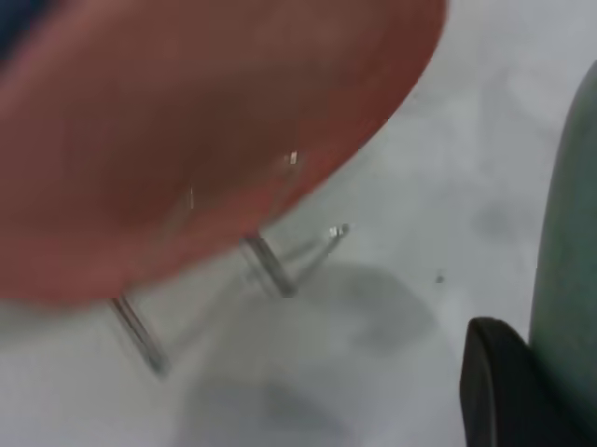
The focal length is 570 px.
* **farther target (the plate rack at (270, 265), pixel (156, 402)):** the plate rack at (270, 265)
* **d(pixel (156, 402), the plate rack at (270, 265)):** 97mm
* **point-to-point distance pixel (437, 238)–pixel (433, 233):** 5mm
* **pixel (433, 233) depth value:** 392mm
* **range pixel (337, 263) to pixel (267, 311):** 58mm
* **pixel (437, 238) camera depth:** 391mm
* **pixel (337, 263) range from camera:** 351mm
